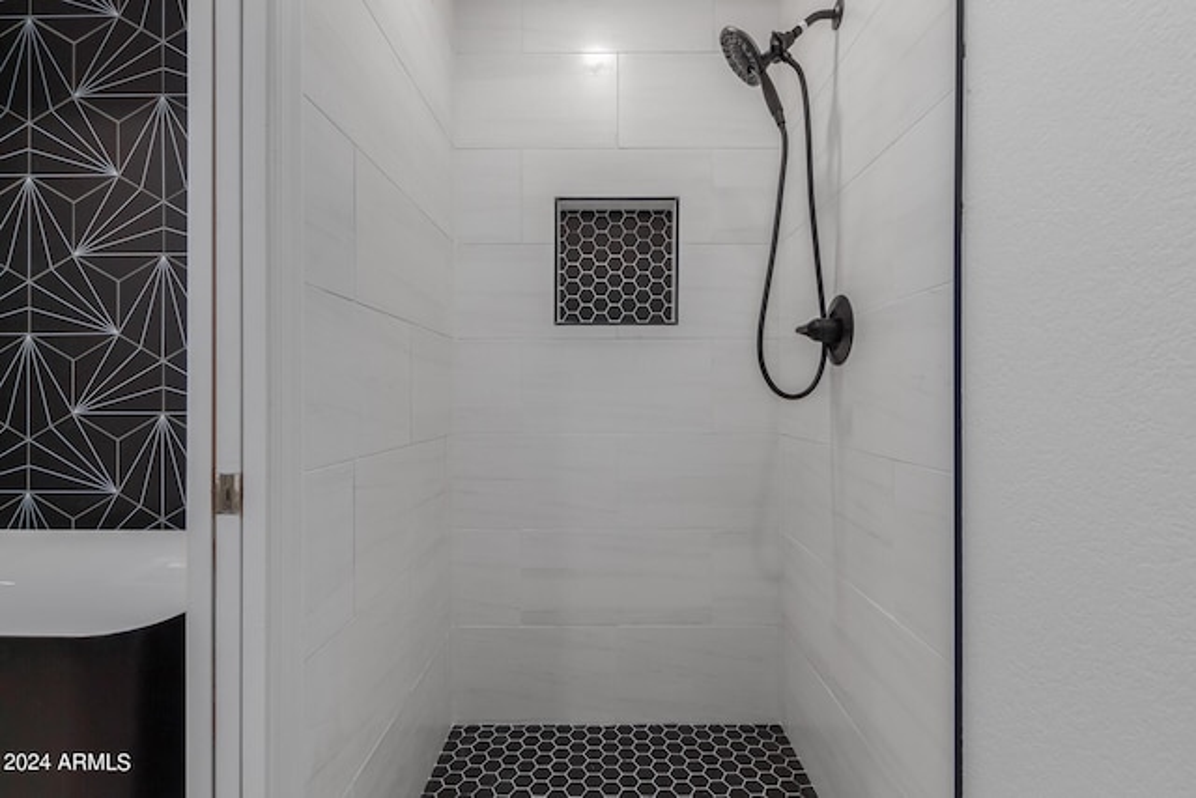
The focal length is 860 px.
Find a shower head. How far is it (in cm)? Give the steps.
Position in the image: (752, 68)
Opposite edges: (726, 28), (783, 126)
Size in pixels = √((783 − 726)² + (126 − 28)²) = 113 px
Physical size ≈ 25.4 cm
Distance from the camera = focal length × physical size / size in pixels = 860 × 25.4 / 113 = 193.3 cm
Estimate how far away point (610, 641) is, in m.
2.353
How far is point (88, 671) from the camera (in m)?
1.293
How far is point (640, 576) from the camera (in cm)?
234.7
